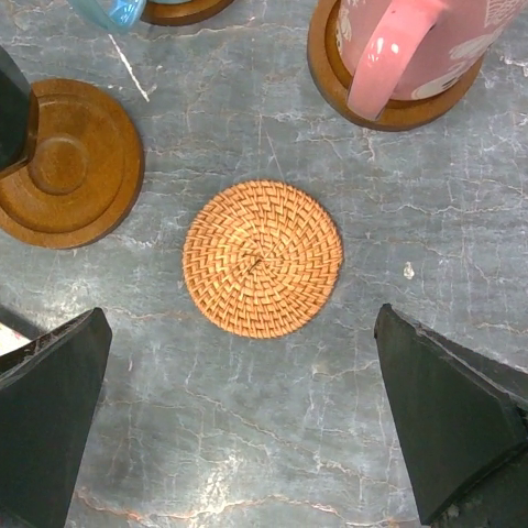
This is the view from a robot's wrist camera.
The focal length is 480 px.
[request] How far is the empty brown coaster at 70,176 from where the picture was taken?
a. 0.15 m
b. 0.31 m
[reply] b. 0.31 m
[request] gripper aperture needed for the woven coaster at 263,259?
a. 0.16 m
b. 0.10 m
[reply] b. 0.10 m
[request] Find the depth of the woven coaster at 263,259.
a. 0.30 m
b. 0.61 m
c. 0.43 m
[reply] a. 0.30 m
